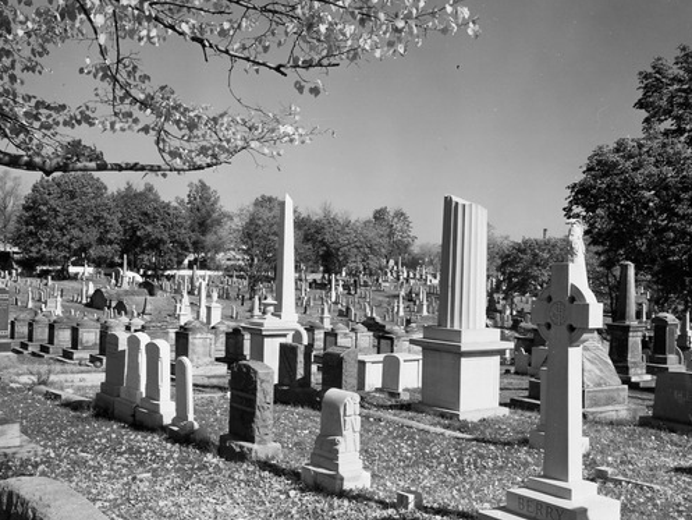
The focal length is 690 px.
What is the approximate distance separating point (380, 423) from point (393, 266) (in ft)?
109

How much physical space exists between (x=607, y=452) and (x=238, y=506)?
4.32 m

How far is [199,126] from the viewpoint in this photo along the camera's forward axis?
5.03 meters

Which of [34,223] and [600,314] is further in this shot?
[34,223]

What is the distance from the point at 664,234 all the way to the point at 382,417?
21.3ft

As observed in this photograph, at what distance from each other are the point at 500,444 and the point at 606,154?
6.28 meters

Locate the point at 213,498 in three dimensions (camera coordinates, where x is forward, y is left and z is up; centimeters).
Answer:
(547, 107, -192)

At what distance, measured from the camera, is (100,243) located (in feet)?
120

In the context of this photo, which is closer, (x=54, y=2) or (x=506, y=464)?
(x=54, y=2)

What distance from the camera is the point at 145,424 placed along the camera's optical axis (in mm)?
8352

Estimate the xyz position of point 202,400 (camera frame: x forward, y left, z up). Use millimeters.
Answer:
(10400, 2208, -2160)

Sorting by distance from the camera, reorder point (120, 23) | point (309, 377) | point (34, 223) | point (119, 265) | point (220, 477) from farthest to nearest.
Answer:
point (119, 265) → point (34, 223) → point (309, 377) → point (220, 477) → point (120, 23)

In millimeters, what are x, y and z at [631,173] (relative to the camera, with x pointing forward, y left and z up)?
(12350, -4897, 1491)

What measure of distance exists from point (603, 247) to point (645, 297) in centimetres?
1871

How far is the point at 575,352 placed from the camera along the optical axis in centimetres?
501

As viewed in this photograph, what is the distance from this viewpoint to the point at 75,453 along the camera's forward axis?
271 inches

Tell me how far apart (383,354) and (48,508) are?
9.86m

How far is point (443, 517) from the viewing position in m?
5.10

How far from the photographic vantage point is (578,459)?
15.7ft

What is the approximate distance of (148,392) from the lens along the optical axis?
8.53 meters

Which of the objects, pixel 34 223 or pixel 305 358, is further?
pixel 34 223

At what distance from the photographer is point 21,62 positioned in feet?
18.0

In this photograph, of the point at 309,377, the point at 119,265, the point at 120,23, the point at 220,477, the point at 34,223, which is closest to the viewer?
the point at 120,23
